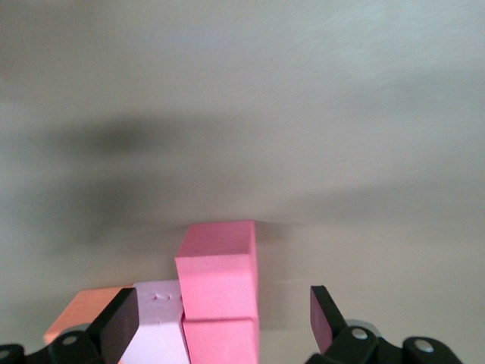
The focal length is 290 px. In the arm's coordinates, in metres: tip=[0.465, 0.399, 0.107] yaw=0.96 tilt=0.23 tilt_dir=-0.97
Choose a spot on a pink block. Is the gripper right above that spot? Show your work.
Pink block: pixel (216, 263)
Going straight down, the gripper lands at: (241, 208)
Gap right in the picture ≈ -0.013 m
Gap up in the picture ≈ -0.018 m
Picture right, in the arm's axes = (cos(yaw), sin(yaw)) = (cos(0.96), sin(0.96)) = (0.574, 0.819)
Picture up, in the arm's axes = (-sin(yaw), cos(yaw)) = (-0.819, 0.574)
Move = gap right × picture right + gap up × picture up = -0.013 × (0.574, 0.819) + (-0.018) × (-0.819, 0.574) = (0.007, -0.021) m
Target = tip + move = (0.465, 0.399) + (0.007, -0.021) = (0.472, 0.378) m
Length of the move = √(0.007² + (-0.021)²) = 0.022 m
Lined up (within 0.02 m)? 0.022 ≥ 0.02, so no
